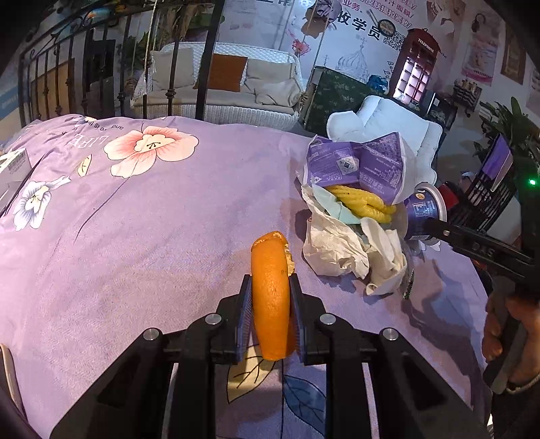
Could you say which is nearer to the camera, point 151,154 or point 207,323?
point 207,323

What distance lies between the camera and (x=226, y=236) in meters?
0.19

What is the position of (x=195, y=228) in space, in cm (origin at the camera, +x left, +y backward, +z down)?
(7.1, -18.8, 0.1)

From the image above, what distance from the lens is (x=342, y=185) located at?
0.23 metres

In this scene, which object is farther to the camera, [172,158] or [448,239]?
[172,158]

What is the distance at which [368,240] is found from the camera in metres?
0.17

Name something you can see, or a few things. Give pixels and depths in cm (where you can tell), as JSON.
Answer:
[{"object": "black iron railing", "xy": [68, 84]}, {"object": "purple cup", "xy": [424, 209], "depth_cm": 21.4}, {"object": "purple carton", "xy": [358, 162], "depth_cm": 21.8}, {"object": "purple flowered bedspread", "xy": [152, 236], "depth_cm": 16.9}]

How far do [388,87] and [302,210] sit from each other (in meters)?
2.69

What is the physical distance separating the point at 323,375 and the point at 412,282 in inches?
6.61

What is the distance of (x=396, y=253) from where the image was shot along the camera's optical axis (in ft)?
0.54

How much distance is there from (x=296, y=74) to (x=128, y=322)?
164.2 cm

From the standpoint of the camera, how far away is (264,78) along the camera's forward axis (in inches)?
50.33

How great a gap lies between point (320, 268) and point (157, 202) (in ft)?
0.59

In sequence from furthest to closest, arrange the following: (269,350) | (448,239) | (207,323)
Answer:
(448,239)
(269,350)
(207,323)

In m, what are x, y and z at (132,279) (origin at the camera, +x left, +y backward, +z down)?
(0.111, -0.136, 0.042)

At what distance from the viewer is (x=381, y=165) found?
0.657 feet

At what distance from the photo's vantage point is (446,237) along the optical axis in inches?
5.59

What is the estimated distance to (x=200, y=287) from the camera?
15.1 cm
